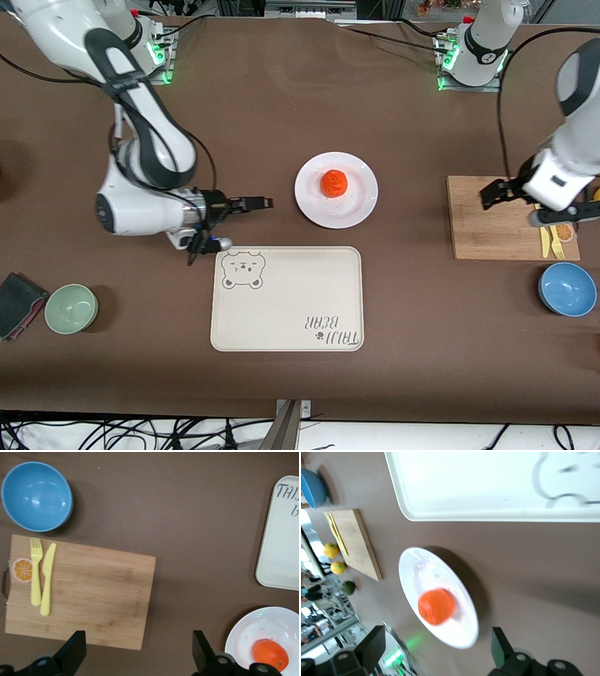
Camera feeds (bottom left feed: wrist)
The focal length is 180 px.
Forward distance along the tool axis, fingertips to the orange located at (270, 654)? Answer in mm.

249 millimeters from the fingertips.

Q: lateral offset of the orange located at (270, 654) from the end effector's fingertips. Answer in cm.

29.4 centimeters to the right, approximately.

